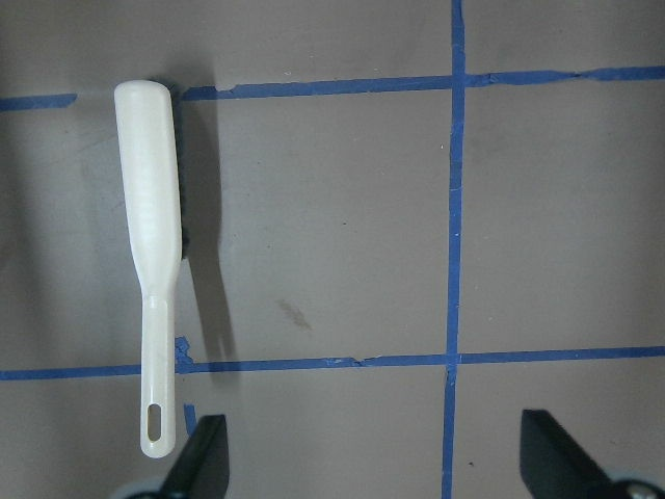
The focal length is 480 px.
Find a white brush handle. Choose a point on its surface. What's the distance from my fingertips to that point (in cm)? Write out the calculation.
Where the fingertips would meet: at (370, 423), depth ≈ 16.0 cm
White brush handle: at (143, 114), depth ≈ 33.4 cm
Forward = object depth - fingertip depth = 33.4 - 16.0 = 17.4 cm
Right of the fingertips ≈ -14.3 cm
Down from the fingertips ≈ -15.1 cm
Distance = sqrt(forward^2 + right^2 + down^2) = sqrt(17.4^2 + (-14.3)^2 + (-15.1)^2) = 27.1 cm
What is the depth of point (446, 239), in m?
0.410
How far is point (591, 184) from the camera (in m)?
0.396
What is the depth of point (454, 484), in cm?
47.5
